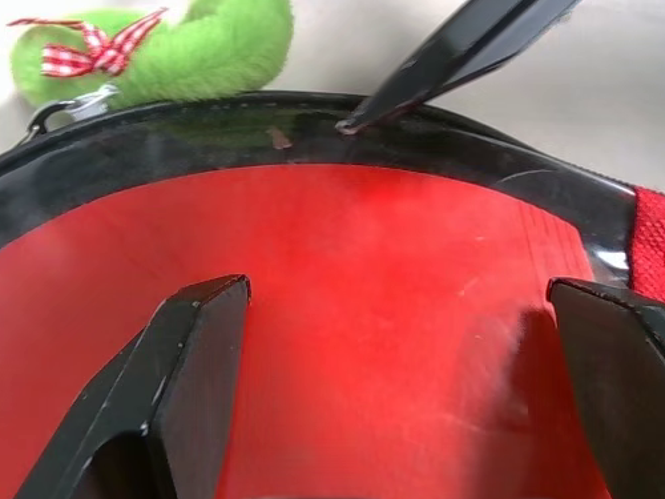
distance camera to the spot at pixel x=162, y=268: 11.9 centimeters
Distance (the spot at pixel x=651, y=337, the spot at pixel x=116, y=36): 14.1 centimeters
the spot at pixel x=40, y=248 range from camera: 12.2 centimeters
sensor-to-spot at pixel x=492, y=482 distance: 9.1 centimeters
